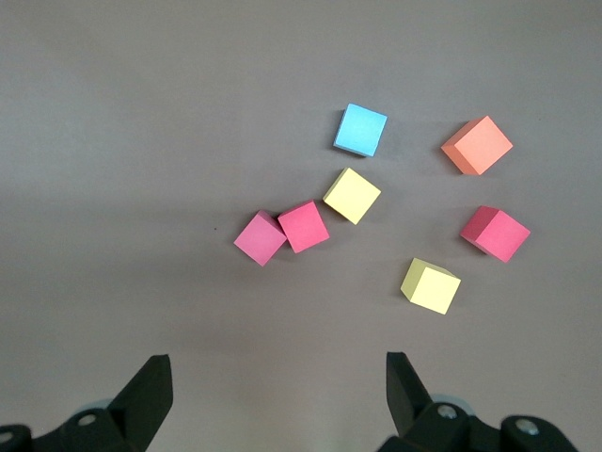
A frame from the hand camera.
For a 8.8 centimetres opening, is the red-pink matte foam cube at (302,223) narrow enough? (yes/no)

Yes.

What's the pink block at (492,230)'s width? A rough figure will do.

8 centimetres.

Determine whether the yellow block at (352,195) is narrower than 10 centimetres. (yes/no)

Yes.

